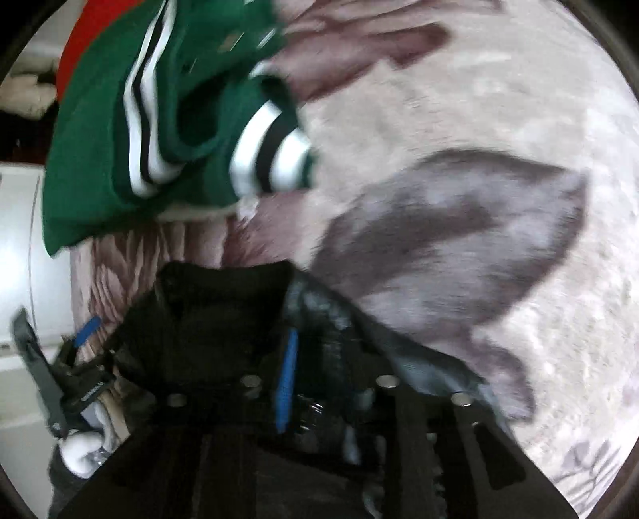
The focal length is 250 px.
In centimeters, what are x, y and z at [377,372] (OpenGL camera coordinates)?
(2.1, -3.8, -8.2)

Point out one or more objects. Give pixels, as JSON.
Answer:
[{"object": "jacket", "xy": [224, 319]}]

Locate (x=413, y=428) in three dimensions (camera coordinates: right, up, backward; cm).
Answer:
(2.6, -4.5, -5.4)

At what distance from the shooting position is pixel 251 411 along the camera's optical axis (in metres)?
0.06

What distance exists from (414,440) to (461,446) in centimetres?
1.5

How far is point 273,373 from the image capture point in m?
0.08

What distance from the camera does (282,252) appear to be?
201 mm

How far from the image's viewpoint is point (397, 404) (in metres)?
0.07

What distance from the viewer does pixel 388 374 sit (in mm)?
80

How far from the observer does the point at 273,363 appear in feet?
0.27

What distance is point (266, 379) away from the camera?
7.6cm

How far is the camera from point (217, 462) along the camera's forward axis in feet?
0.14

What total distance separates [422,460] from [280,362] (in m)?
0.06
